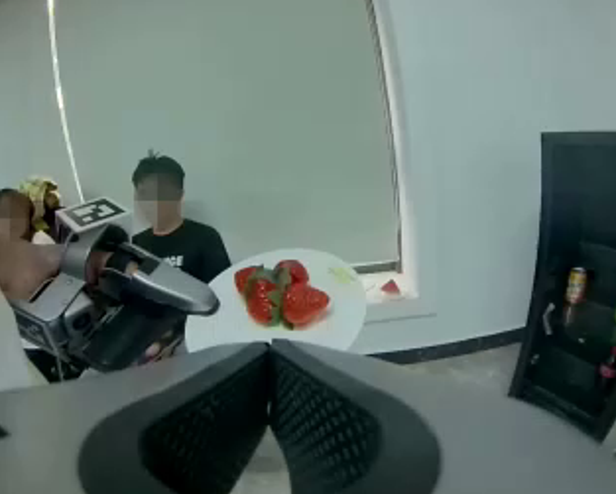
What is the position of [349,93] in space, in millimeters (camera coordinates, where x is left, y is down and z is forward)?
(-195, -677, 1212)

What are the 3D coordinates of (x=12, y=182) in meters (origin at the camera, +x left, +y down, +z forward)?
(2.055, -0.383, 1.476)

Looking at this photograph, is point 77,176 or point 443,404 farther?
point 77,176

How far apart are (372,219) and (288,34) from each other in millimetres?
953

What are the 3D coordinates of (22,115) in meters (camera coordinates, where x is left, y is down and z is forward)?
(1.864, -0.804, 1.316)

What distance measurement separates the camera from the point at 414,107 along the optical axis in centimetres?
106.3

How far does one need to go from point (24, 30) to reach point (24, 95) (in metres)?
0.455

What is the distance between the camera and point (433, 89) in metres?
1.034

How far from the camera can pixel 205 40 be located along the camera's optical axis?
116.1 cm

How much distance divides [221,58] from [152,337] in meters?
1.378

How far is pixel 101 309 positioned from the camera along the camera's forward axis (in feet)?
0.786

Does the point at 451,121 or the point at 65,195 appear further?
the point at 65,195

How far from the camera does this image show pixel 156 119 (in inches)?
51.72

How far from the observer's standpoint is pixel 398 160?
127.4 centimetres

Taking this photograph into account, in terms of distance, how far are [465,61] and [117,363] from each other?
4.532 ft

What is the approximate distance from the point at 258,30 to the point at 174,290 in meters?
1.363

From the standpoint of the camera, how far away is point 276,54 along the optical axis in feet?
3.838

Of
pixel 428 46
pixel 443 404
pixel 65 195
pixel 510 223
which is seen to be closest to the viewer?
pixel 443 404

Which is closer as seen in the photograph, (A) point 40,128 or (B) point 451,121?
(B) point 451,121

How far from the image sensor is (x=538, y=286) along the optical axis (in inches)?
34.09

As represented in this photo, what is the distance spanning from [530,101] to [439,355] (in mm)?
1255

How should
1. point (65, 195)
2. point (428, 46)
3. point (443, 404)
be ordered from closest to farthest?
point (443, 404) → point (428, 46) → point (65, 195)

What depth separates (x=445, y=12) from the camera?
921 millimetres
